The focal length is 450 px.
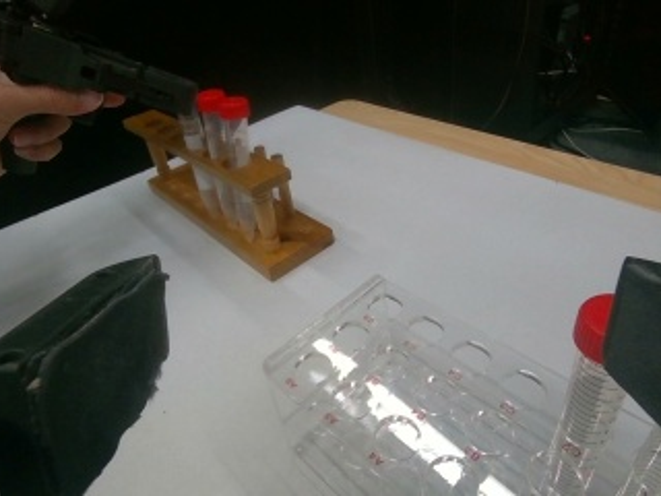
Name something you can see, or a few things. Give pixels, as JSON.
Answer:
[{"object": "clear plastic rack", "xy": [397, 404]}]

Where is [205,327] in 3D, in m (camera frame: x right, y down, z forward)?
(-0.090, 0.057, 0.325)

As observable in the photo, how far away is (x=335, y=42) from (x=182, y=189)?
4.086 ft

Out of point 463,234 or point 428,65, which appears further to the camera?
point 428,65

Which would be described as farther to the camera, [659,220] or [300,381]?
[659,220]

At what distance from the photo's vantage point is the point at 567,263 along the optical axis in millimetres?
326

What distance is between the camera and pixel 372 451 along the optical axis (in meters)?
0.163

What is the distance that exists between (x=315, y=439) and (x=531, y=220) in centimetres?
25.6

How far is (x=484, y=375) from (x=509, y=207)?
246mm

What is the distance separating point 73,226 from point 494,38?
1.395m

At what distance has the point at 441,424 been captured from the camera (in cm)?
16.8

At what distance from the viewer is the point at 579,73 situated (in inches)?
68.03

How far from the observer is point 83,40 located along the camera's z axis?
0.339 m

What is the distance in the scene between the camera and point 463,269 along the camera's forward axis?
0.336 m

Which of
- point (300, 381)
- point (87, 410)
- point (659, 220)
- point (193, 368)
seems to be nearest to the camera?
point (87, 410)

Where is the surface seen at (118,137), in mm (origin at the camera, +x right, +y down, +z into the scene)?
(-477, -249, 1016)

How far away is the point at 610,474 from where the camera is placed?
14.5cm

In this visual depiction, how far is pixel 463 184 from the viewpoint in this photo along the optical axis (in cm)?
43.2
